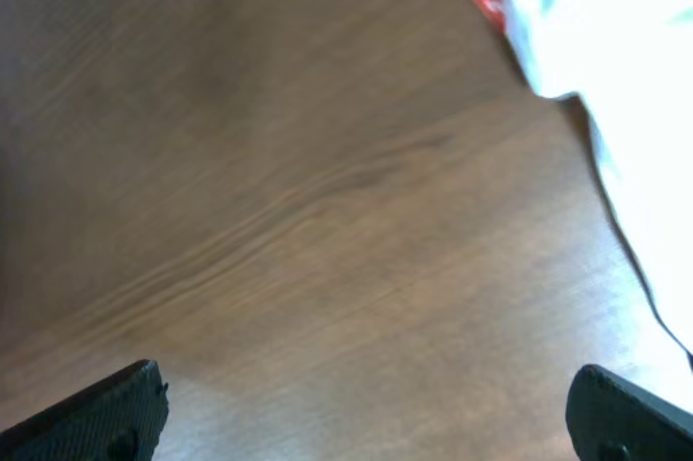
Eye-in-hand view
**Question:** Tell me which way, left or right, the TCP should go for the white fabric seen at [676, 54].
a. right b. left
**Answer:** a

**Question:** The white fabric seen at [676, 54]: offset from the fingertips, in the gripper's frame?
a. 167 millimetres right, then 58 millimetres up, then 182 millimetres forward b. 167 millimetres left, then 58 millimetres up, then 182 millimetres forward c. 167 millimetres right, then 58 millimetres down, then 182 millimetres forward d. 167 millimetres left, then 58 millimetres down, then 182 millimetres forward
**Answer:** a

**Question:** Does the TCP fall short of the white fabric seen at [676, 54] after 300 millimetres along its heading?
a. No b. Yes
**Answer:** a

